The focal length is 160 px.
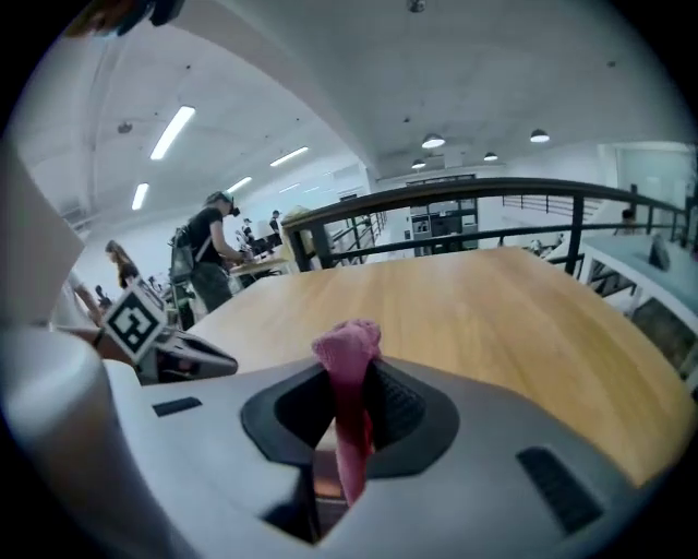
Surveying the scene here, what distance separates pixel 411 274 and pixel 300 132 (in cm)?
512.8

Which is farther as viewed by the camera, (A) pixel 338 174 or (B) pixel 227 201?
(A) pixel 338 174

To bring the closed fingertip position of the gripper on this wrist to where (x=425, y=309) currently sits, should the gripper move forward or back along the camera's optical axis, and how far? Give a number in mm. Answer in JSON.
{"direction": "forward", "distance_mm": 212}

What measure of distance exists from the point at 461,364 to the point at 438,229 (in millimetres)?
6637

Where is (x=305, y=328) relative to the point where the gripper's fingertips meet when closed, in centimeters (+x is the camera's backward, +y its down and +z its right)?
(-24.3, 6.6, -10.0)

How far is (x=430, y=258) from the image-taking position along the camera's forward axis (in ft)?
1.84

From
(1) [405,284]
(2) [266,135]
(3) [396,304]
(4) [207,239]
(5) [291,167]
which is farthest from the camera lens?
(5) [291,167]

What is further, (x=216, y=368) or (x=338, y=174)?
(x=338, y=174)

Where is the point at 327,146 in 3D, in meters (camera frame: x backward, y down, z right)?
(-4.068, -3.739, -0.764)

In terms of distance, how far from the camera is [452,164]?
15.035 feet

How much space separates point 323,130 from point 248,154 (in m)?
2.27

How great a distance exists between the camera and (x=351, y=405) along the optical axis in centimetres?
8.7

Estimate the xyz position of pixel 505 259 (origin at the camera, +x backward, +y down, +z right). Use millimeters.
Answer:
(-412, -49, 482)

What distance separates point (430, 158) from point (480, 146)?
1.83 meters

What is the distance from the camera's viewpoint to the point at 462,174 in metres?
4.83

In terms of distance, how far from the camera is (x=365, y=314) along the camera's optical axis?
35.1 centimetres

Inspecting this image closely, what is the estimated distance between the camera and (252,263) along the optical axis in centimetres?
135.0

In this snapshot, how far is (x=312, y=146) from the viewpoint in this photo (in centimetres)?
405.9

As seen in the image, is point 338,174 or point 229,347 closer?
point 229,347

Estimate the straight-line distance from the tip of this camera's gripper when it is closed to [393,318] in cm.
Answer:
23.2

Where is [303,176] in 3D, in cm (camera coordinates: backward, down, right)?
(-466.5, -313.6, -159.6)

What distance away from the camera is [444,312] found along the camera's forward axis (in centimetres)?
29.4

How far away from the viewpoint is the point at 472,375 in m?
0.17

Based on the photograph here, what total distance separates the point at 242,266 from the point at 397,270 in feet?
4.85

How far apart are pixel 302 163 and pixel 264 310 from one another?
5466 mm

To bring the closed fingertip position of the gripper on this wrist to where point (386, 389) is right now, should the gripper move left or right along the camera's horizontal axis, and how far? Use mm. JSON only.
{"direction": "right", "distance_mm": 24}

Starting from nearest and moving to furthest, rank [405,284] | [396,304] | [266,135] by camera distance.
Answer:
[396,304] < [405,284] < [266,135]
